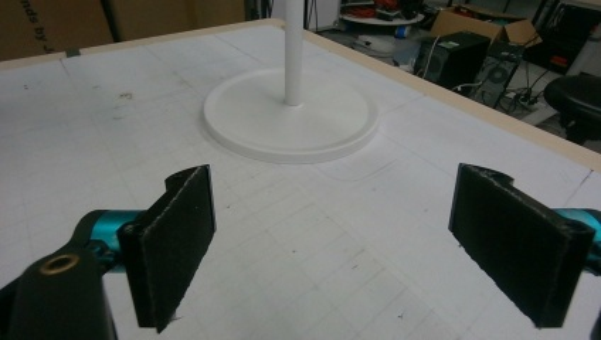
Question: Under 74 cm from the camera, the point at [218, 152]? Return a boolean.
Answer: true

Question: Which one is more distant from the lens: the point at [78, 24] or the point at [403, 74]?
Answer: point at [78, 24]

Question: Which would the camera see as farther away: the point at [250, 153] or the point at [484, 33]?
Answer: point at [484, 33]

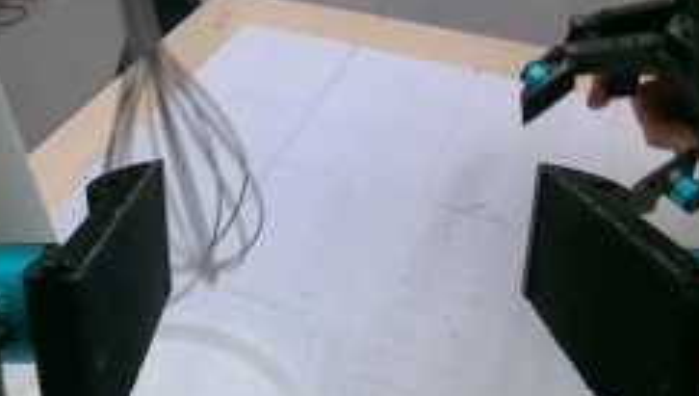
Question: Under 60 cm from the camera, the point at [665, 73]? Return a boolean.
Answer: true

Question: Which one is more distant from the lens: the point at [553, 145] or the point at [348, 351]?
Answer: point at [553, 145]

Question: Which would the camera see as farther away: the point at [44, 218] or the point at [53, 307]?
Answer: point at [44, 218]

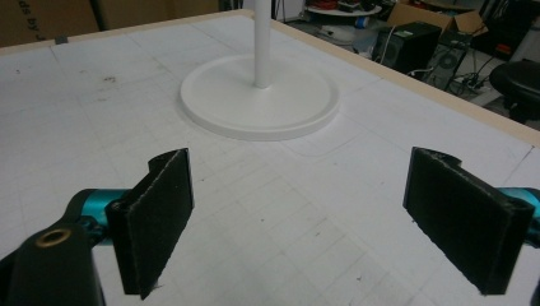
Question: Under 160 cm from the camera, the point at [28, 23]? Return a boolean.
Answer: true

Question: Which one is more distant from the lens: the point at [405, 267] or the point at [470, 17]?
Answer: point at [470, 17]

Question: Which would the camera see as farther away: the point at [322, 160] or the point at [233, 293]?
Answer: point at [322, 160]

